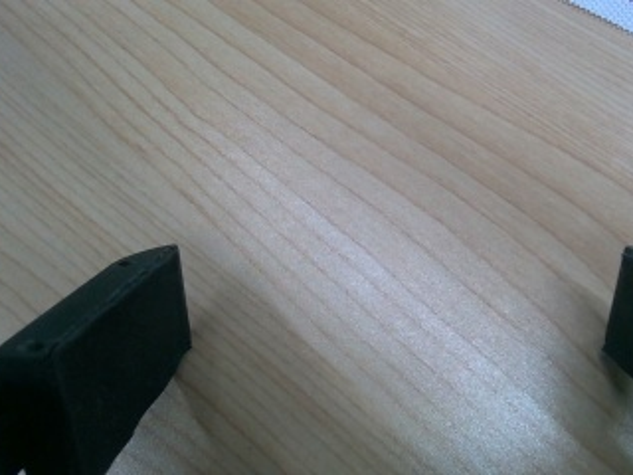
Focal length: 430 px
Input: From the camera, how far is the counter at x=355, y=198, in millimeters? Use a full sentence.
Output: Seen from the camera, the counter at x=355, y=198 lies at a depth of 115 mm.
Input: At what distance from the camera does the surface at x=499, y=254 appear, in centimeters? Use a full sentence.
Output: From the lens, the surface at x=499, y=254 is about 10.4 cm away.
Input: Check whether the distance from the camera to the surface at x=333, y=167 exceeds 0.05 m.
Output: yes
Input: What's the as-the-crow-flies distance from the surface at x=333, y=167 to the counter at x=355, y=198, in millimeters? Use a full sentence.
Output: Measured in 3D, the distance from the surface at x=333, y=167 to the counter at x=355, y=198 is 12 mm.
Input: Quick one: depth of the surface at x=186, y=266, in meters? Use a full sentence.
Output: Looking through the camera, the surface at x=186, y=266 is about 0.112 m away.
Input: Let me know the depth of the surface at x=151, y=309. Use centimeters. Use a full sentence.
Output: The distance from the camera to the surface at x=151, y=309 is 7.6 cm.
